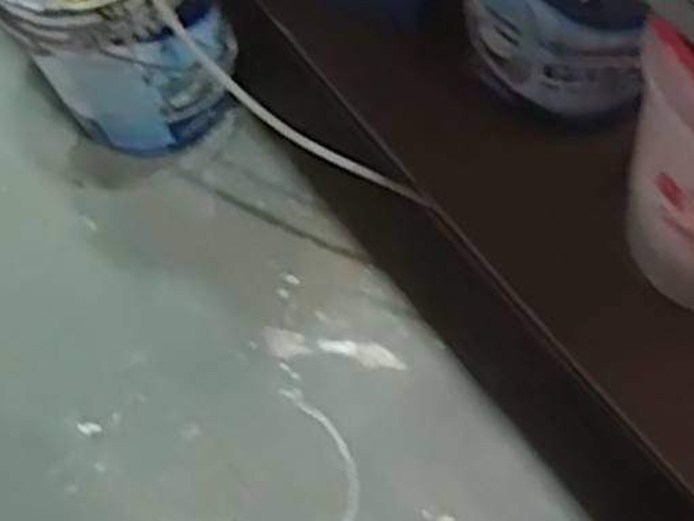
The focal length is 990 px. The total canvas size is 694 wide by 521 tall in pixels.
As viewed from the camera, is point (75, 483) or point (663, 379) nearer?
point (663, 379)

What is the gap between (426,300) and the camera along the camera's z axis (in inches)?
53.24

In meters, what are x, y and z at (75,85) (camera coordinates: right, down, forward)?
(-0.370, -0.238, 1.368)

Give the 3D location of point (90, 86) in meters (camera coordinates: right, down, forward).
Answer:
(-0.350, -0.236, 1.367)

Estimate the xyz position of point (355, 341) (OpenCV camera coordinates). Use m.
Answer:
(0.012, 0.113, 1.390)

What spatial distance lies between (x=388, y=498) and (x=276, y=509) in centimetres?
14.8

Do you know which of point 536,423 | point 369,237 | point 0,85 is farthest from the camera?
point 0,85

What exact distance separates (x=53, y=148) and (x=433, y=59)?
2.176ft

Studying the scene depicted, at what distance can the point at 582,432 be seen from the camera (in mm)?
1177

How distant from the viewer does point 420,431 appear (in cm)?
133.5

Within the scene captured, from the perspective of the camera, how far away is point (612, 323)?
1.188 metres

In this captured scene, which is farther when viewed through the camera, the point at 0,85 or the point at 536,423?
the point at 0,85

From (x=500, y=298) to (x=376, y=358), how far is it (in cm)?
25.4

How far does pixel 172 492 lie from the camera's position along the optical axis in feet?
4.326

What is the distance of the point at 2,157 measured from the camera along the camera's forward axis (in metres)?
1.582

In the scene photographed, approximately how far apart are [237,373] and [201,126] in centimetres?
40.1

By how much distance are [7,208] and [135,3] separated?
1.505 feet

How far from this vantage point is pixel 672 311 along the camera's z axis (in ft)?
3.748

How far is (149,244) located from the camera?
1.484 meters

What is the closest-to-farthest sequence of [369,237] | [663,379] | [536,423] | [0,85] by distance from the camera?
[663,379], [536,423], [369,237], [0,85]

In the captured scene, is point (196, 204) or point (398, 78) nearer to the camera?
point (398, 78)

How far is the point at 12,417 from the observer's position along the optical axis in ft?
4.511

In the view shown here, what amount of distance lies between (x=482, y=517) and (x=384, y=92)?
566 millimetres
